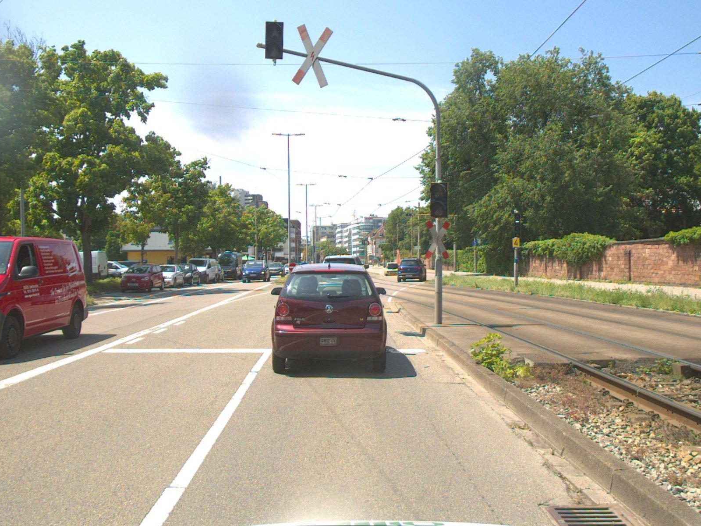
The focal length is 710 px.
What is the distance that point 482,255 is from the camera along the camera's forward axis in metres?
68.2

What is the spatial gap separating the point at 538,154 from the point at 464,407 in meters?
47.2

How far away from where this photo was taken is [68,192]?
113 ft

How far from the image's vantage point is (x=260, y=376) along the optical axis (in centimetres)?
945

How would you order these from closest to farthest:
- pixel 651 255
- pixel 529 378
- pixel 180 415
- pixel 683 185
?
pixel 180 415
pixel 529 378
pixel 651 255
pixel 683 185

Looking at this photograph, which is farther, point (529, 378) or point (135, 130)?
point (135, 130)

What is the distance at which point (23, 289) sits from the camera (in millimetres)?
11773

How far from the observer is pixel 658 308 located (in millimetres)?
18615

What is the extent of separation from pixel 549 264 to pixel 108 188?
2880cm

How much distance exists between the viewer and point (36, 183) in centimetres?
3181

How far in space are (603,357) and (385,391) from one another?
11.8 feet

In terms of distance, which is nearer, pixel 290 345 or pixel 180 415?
pixel 180 415

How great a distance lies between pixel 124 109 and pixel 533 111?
31501mm

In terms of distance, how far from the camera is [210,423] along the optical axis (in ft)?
22.2

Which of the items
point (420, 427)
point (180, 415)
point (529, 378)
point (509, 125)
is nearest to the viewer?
point (420, 427)

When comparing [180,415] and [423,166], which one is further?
[423,166]

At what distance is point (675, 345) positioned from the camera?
11.4 m

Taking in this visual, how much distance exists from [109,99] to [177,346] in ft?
85.7

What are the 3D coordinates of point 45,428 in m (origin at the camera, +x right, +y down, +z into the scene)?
(-2.79, 1.44, 6.48)

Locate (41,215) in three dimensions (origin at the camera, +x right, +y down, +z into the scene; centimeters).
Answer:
(-1634, -242, 3738)

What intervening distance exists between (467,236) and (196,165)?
24.0 meters

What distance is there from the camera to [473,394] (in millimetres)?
8306

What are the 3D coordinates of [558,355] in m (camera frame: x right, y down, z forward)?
(3.08, 1.30, 10.46)
